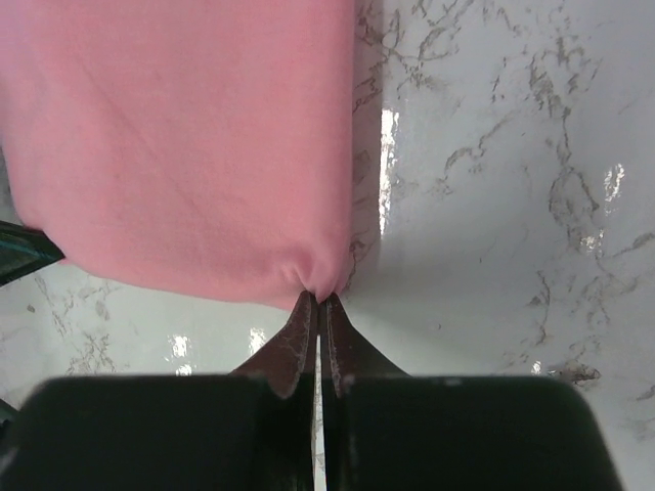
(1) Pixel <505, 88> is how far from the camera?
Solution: 0.107 meters
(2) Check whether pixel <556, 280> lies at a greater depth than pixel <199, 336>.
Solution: no
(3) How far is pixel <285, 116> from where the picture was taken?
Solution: 0.131 meters
